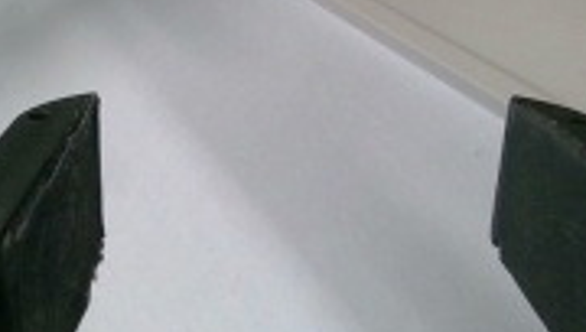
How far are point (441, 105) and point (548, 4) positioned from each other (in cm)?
5.1

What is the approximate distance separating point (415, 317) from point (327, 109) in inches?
3.69

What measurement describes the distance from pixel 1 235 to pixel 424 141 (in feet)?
0.66

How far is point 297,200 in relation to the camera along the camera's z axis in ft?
0.85

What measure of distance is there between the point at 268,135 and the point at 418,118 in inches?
2.42

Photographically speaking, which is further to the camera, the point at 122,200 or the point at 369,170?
the point at 122,200

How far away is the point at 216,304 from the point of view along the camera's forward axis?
251 millimetres

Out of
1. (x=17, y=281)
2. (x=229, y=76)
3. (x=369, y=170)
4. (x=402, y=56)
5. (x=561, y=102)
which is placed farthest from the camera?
(x=229, y=76)

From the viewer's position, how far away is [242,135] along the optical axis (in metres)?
0.29

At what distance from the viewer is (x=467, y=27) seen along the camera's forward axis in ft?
0.86

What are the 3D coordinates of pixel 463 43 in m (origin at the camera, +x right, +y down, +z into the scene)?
(0.061, -0.044, 0.258)

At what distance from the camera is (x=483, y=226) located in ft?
0.74

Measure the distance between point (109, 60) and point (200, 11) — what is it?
0.186ft

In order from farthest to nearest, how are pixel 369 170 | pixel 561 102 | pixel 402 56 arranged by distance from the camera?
1. pixel 402 56
2. pixel 369 170
3. pixel 561 102

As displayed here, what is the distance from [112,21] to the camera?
0.39m

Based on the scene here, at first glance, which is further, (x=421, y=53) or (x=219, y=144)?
(x=219, y=144)

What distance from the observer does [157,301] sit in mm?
264

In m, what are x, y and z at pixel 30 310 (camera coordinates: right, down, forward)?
(-0.027, 0.015, 0.073)

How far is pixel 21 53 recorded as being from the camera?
417 millimetres

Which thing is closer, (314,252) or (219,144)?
(314,252)

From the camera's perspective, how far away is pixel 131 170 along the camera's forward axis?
0.31m

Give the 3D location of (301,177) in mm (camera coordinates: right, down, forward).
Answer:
(2, 4, 267)

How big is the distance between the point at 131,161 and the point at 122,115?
34 millimetres
